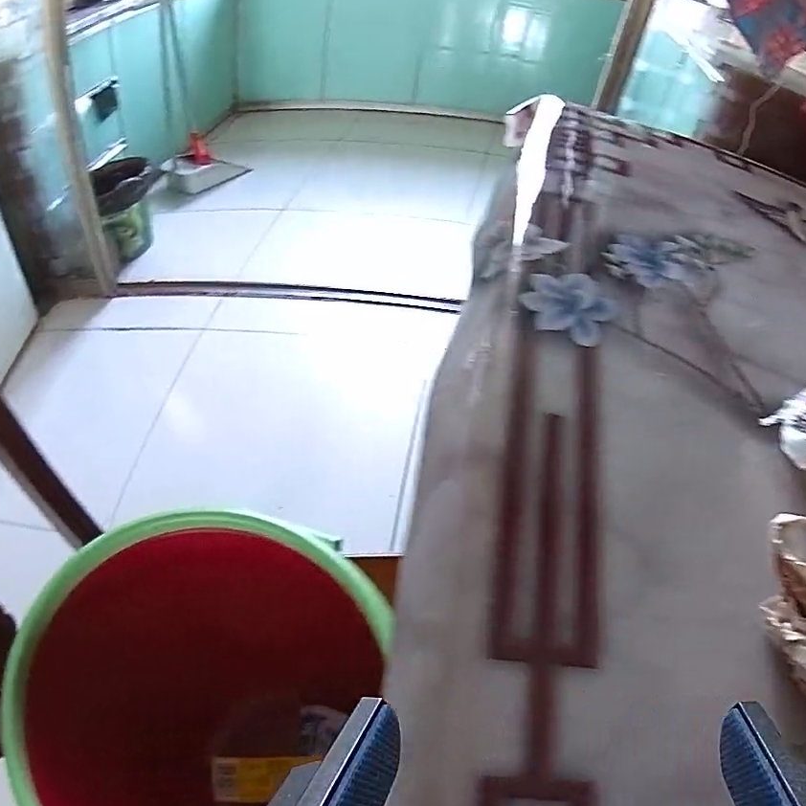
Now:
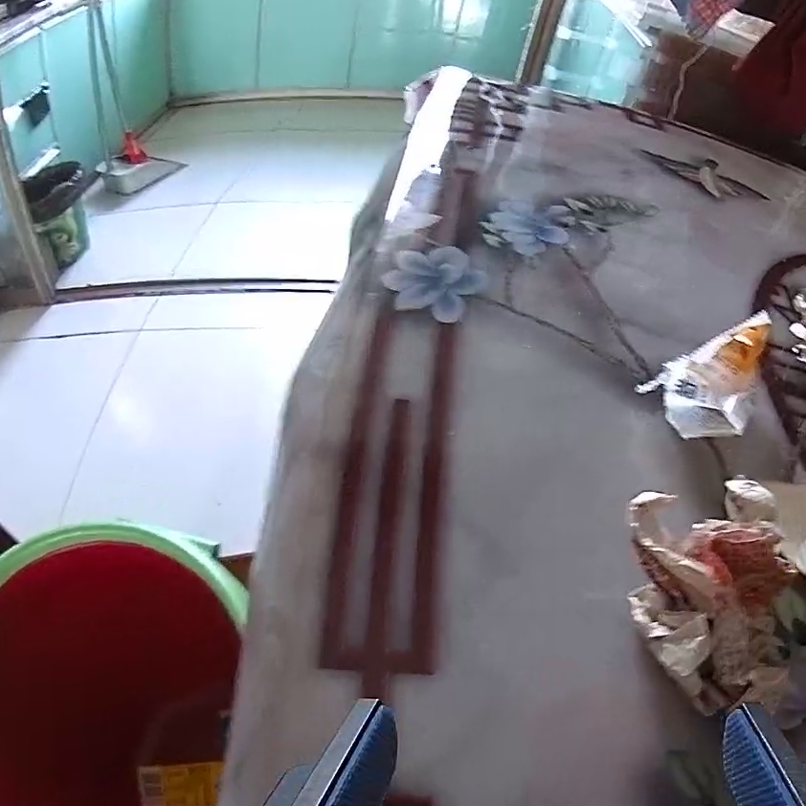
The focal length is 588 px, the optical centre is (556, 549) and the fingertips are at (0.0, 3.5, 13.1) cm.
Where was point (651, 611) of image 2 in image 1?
[784, 618]
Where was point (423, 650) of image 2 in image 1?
[586, 646]
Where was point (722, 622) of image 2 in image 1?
out of view
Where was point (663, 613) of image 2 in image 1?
[796, 620]
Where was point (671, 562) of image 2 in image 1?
out of view
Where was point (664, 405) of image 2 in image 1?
[781, 437]
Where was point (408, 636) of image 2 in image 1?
[572, 632]
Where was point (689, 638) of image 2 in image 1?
out of view
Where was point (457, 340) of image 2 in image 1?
[597, 363]
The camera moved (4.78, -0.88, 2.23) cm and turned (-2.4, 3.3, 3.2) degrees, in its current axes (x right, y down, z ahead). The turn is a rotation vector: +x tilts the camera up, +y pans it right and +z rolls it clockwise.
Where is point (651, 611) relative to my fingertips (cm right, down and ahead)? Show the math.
In image 1: (784, 618)
Lens distortion: too large to triangulate
Estimated depth ~ 21.3 cm
Right of the camera = (x - centre x) * depth / focal length = (651 - 556) * 21.3 / 588 = 3.4 cm
Down from the camera = (y - centre y) * depth / focal length = (611 - 549) * 21.3 / 588 = 2.2 cm
Offset = (right, down, depth) - fingertips = (3.4, 2.2, 21.3) - (0.0, 3.5, 13.1) = (3.4, -1.3, 8.2) cm
Would the fingertips close on that exact spot? no
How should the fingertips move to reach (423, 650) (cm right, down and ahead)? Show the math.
In image 1: (586, 646)
Lens distortion: small
Without the rotation = (586, 646) rotated by (2.4, -3.3, -3.2) degrees = (557, 620)
Parallax in x = 557 - 423 = 134 px
Pixels from centre = 557 - 556 = 1 px
Depth = (focal length * move right - pixels from centre * move ahead) / parallax = (588 * 4.78 - 1 * 2.23) / 134 = (2810.64 - 2.23) / 134 = 2808.41 / 134 = 21.0 cm
Right of the camera ~ -4.9 cm
Down from the camera ~ 3.7 cm
Offset = (right, down, depth) - fingertips = (-4.9, 3.7, 21.0) - (0.0, 3.5, 13.1) = (-4.9, 0.2, 7.9) cm
Would the fingertips close on that exact spot? no
